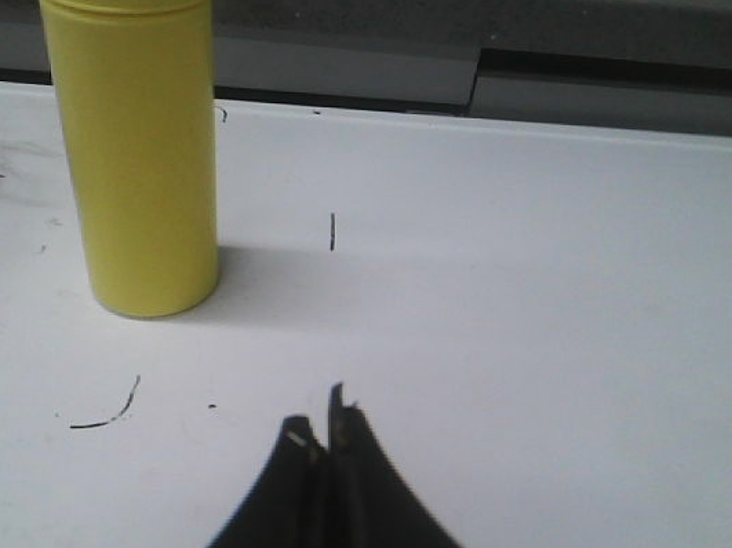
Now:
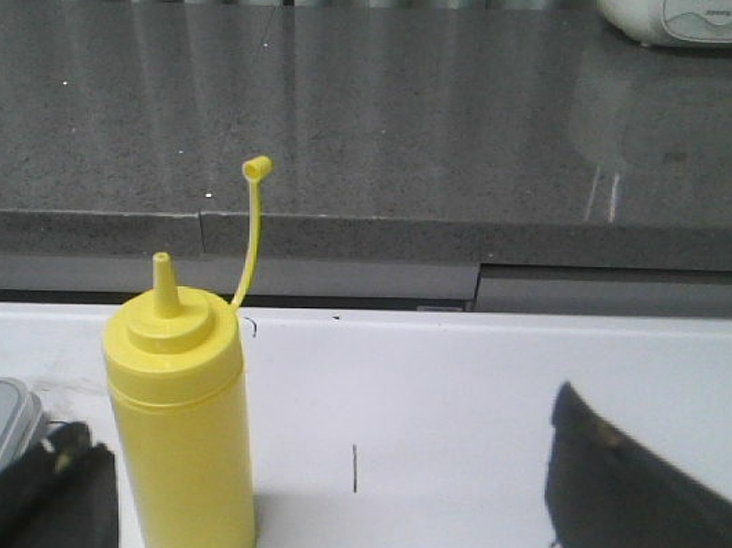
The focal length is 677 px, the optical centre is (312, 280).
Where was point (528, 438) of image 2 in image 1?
[524, 218]
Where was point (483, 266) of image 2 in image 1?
[483, 56]
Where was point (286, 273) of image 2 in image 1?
[262, 57]
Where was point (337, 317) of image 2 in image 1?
[317, 112]
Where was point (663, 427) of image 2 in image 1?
[671, 216]
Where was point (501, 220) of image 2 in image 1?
out of view
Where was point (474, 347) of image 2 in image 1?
[467, 144]
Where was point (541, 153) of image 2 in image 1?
out of view
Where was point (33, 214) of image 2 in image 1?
out of view
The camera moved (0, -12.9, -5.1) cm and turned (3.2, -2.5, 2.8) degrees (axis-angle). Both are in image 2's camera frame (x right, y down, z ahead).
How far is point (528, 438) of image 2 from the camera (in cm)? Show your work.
In image 1: (524, 218)
Lens distortion: small
With the camera's turn undone = (524, 218) rotated by (-3.2, 2.5, -2.8) degrees = (554, 244)
Shift in y = 244 - 438 = -194 px
Pixels from centre = 244 - 280 = -36 px
Depth = (focal length * move down - pixels from centre * move ahead) / shift = (677 * (-12.9) - (-36) * (-5.1)) / (-194) = (-8733.3 - 183.6) / (-194) = -8916.9 / (-194) = 46.0 cm
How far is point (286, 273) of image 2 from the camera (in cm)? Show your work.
In image 1: (262, 57)
Lens distortion: small
With the camera's turn undone = (262, 57) rotated by (-3.2, 2.5, -2.8) degrees = (282, 101)
Shift in y = 101 - 273 = -172 px
Pixels from centre = 101 - 280 = -179 px
Depth = (focal length * move down - pixels from centre * move ahead) / shift = (677 * (-12.9) - (-179) * (-5.1)) / (-172) = (-8733.3 - 912.9) / (-172) = -9646.2 / (-172) = 56.1 cm
